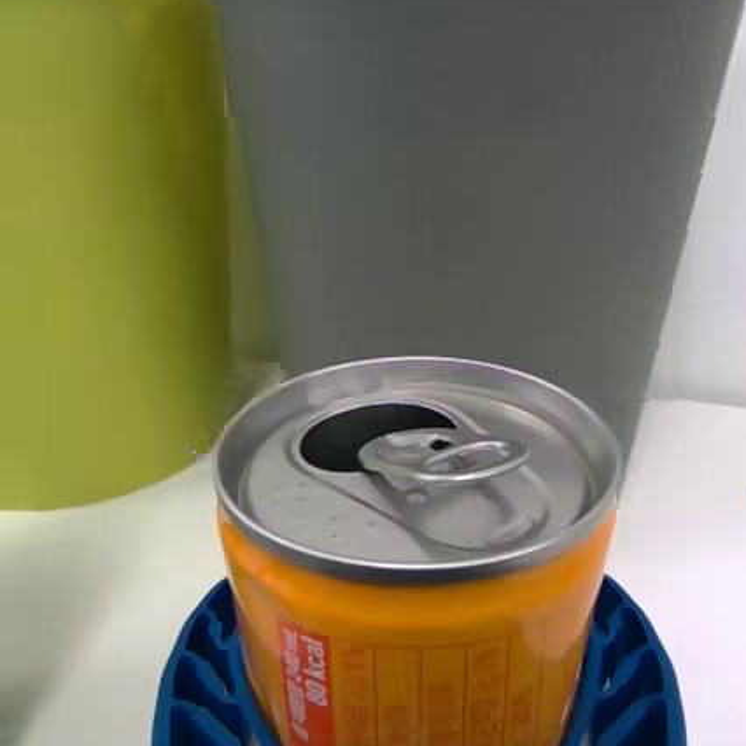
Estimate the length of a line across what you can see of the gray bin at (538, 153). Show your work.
Real size ≈ 16.5 cm
Opposite edges: (230, 93), (694, 193)
Apparent size = √((694 - 230)² + (193 - 93)²) = 475 px
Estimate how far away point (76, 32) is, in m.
0.241
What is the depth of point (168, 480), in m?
0.343
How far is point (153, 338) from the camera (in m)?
0.316
